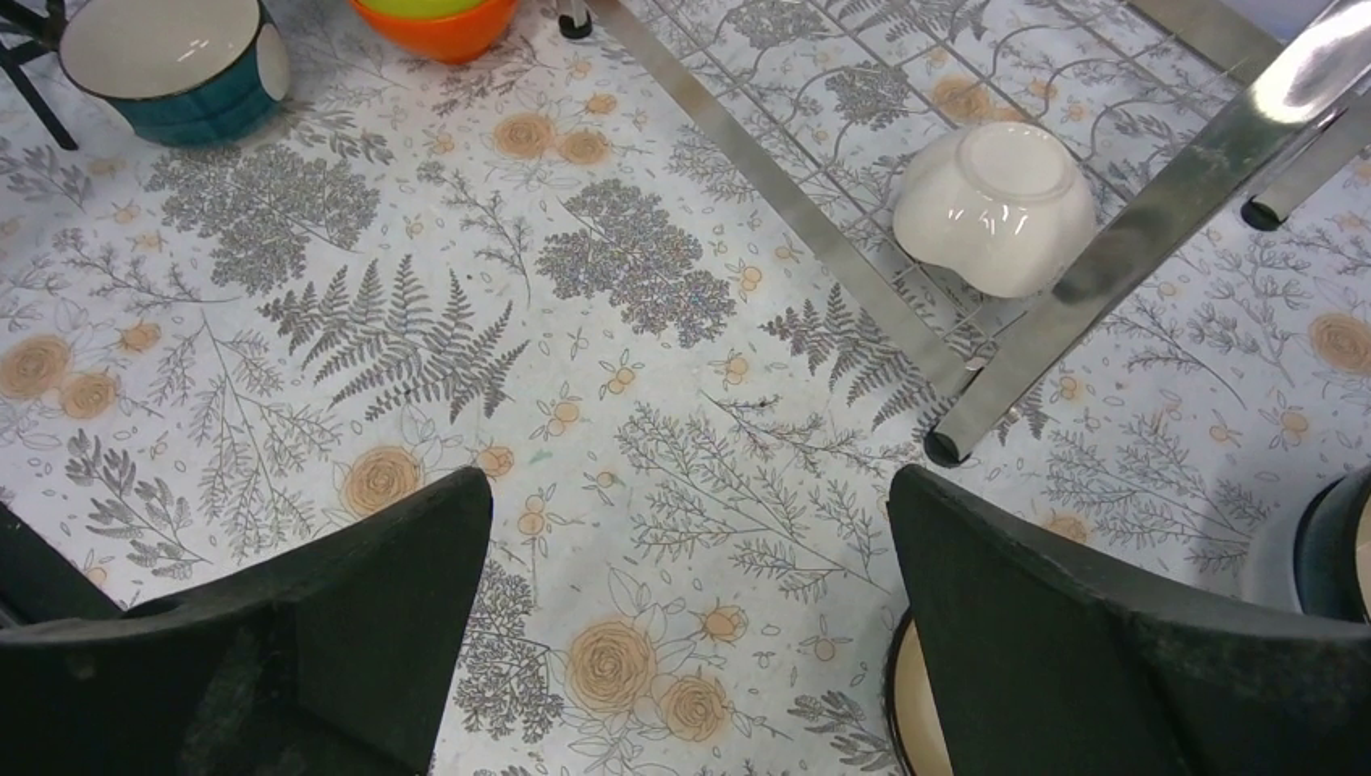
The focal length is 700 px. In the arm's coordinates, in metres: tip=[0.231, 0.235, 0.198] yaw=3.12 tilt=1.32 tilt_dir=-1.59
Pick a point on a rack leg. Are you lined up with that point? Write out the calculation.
Rack leg: at (1100, 275)
Where the gripper would land if lowered straight down: (700, 617)
Error right in the picture ≈ 0.134 m
Error up in the picture ≈ 0.086 m
Picture right, in the arm's axes = (cos(yaw), sin(yaw)) = (cos(3.12), sin(3.12)) = (-1.000, 0.022)
Picture up, in the arm's axes = (-sin(yaw), cos(yaw)) = (-0.022, -1.000)
Move = error right · picture right + error up · picture up = 0.134 · (-1.000, 0.022) + 0.086 · (-0.022, -1.000) = (-0.136, -0.083) m
New position = tip + move = (0.231, 0.235) + (-0.136, -0.083) = (0.095, 0.152) m
Length of the move = √((-0.136)² + (-0.083)²) = 0.159 m
Lined up (within 0.02 m)? 0.159 ≥ 0.02, so no
